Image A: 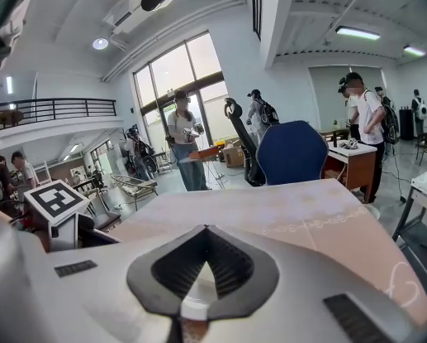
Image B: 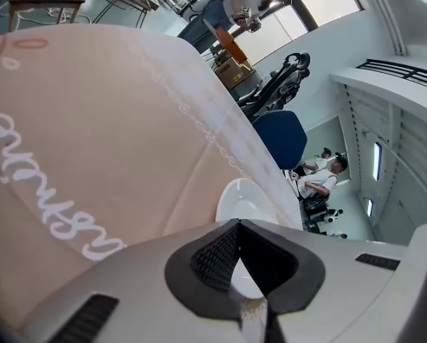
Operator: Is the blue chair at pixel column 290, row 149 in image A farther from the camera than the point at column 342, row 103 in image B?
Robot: no
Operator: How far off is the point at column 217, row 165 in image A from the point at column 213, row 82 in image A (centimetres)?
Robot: 252
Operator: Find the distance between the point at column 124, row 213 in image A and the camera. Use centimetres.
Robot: 198
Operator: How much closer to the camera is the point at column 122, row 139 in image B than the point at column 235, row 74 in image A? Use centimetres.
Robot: 279
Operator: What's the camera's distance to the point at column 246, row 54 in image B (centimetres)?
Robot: 248
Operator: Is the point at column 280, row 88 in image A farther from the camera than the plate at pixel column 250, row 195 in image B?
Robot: yes
